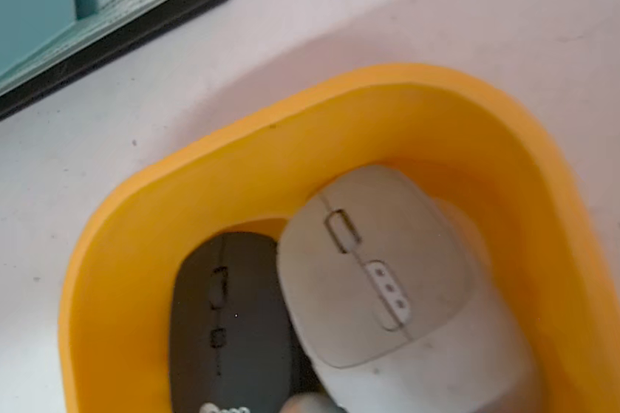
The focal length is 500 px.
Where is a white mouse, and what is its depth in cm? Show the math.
Pixel: (406, 324)
Opposite edges: (317, 374), (485, 271)
Size in the image = √((485 − 317)² + (374 − 271)²) = 197 px
Actual size ≈ 6.5 cm
Depth = focal length × actual size ÷ size in the image = 500 × 6.5 ÷ 197 = 16.5 cm
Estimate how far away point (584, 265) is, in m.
0.121
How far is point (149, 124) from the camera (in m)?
0.253
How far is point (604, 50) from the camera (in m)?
0.177
